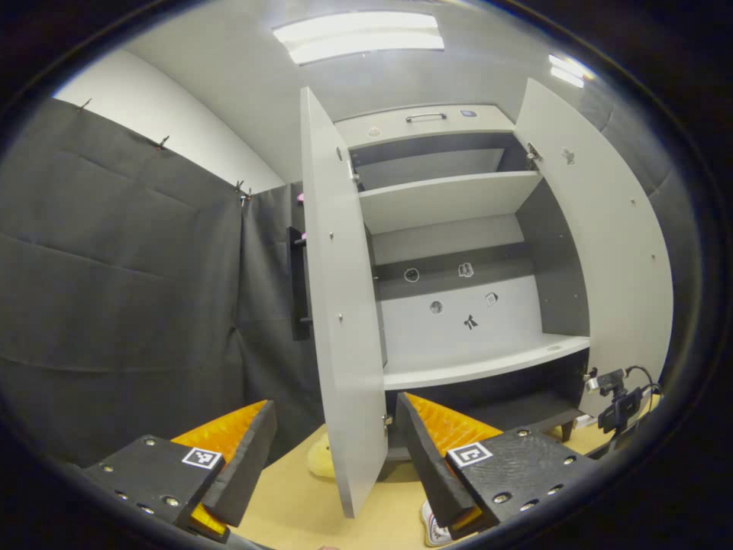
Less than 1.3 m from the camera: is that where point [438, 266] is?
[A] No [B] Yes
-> B
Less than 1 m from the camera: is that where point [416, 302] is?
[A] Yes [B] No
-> A
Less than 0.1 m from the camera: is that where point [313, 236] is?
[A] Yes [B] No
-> B
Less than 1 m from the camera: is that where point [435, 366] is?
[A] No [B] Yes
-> B
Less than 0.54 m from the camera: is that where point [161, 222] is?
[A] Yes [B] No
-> B
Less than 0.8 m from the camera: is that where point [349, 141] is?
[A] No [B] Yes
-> B
